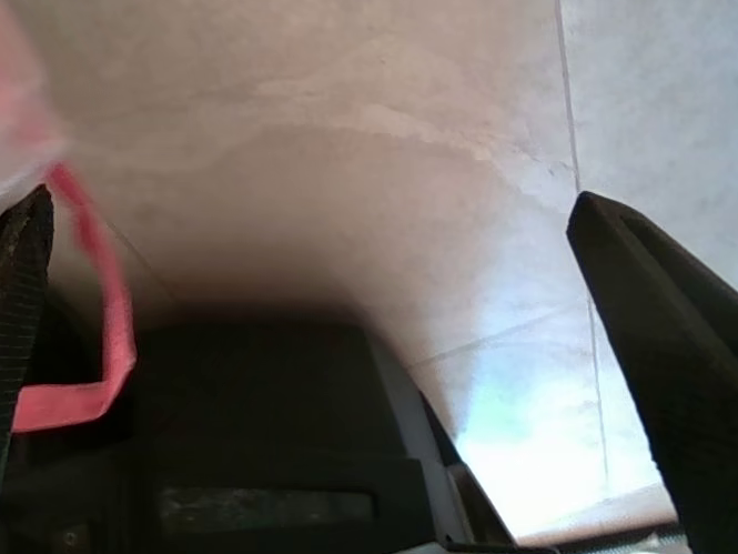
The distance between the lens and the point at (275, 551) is 34.4 cm.
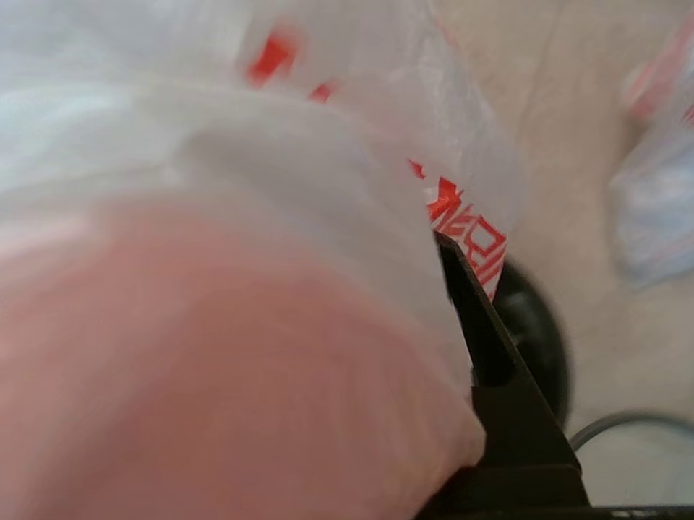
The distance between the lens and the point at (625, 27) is 68.9 cm.
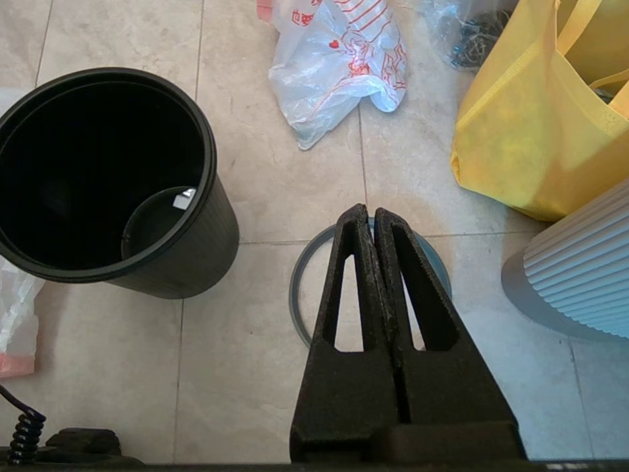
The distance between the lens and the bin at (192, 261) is 53.4 cm.
